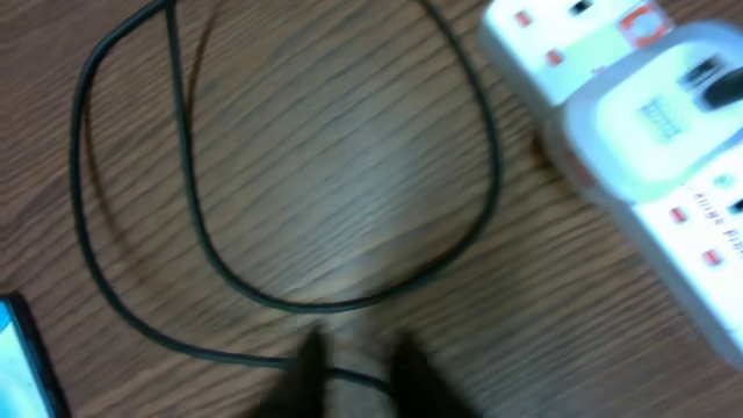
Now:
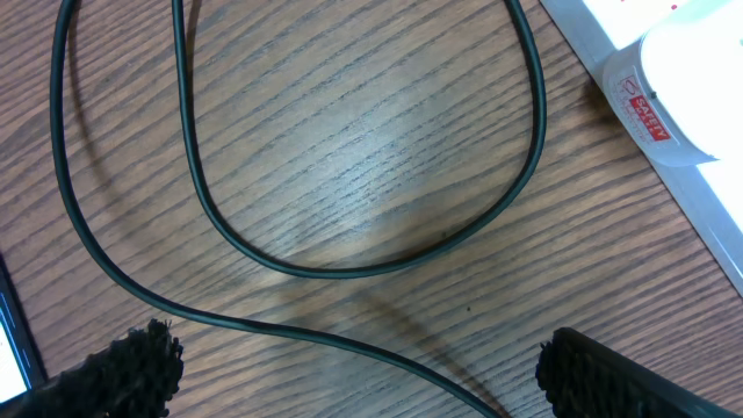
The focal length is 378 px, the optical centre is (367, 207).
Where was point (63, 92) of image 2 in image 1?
[80, 157]
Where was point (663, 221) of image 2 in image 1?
[610, 249]
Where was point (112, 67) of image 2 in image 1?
[122, 134]
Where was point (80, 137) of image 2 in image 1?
[96, 197]
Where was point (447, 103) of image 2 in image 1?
[416, 153]
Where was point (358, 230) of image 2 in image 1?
[344, 268]
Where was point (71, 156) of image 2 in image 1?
[88, 213]
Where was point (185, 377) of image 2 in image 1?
[195, 408]
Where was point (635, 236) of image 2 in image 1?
[589, 262]
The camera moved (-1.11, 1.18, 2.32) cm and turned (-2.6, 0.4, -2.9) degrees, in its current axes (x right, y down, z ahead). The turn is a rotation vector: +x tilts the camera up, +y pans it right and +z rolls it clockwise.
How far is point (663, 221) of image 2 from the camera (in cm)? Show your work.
In image 1: (610, 249)
Lens distortion: small
Corrected for the turn = (610, 249) rotated by (2.6, -0.4, 2.9) degrees = (603, 244)
Disparity in x = 603 - 663 = -60 px
Pixels from centre = 603 - 367 = 236 px
Depth = (focal length * move right - pixels from centre * move ahead) / disparity = (378 * (-1.11) - 236 * 2.32) / (-60) = (-419.58 - 547.52) / (-60) = -967.1 / (-60) = 16.1 cm
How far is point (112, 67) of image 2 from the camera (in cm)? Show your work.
In image 1: (122, 134)
Lens distortion: small
Corrected for the turn = (122, 134) rotated by (2.6, -0.4, 2.9) degrees = (120, 103)
Disparity in y = 103 - 67 = 36 px
Pixels from centre = 103 - 207 = -104 px
Depth = (focal length * move down - pixels from centre * move ahead) / disparity = (378 * 1.18 - (-104) * 2.32) / 36 = (446.04 - (-241.28)) / 36 = 687.32 / 36 = 19.1 cm
